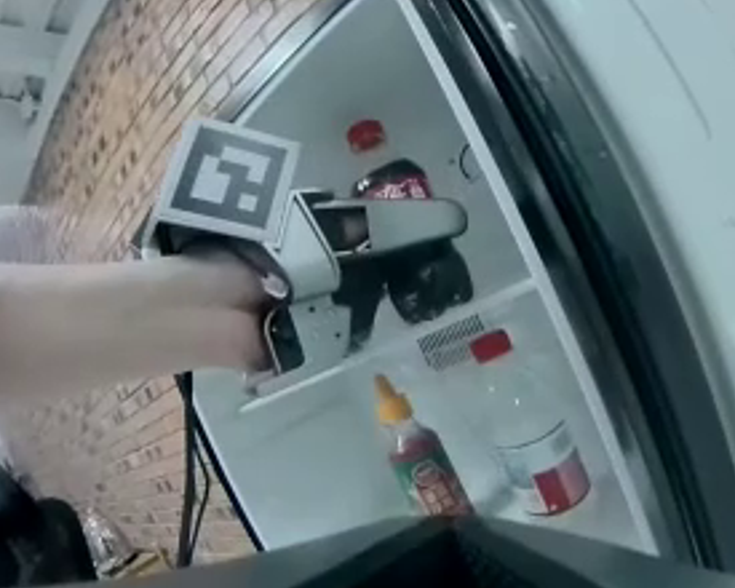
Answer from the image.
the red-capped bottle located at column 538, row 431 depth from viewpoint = 27 centimetres
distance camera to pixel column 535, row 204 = 14 centimetres
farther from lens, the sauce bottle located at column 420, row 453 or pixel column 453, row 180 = pixel column 453, row 180
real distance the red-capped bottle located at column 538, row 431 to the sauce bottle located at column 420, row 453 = 12 centimetres
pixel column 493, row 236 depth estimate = 40 centimetres
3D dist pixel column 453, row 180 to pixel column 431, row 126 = 6 centimetres
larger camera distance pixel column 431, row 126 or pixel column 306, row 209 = pixel column 431, row 126
